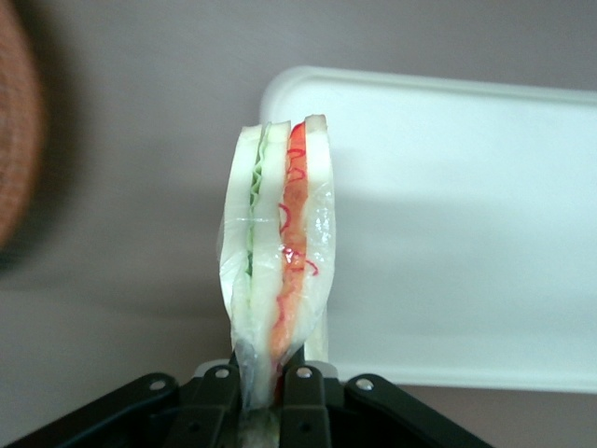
the sandwich @ <280, 252> real width ... 4.7 centimeters
camera-to-cream tray @ <448, 206> distance ... 30.1 centimeters
the sandwich @ <280, 252> z-depth ... 14.7 centimeters
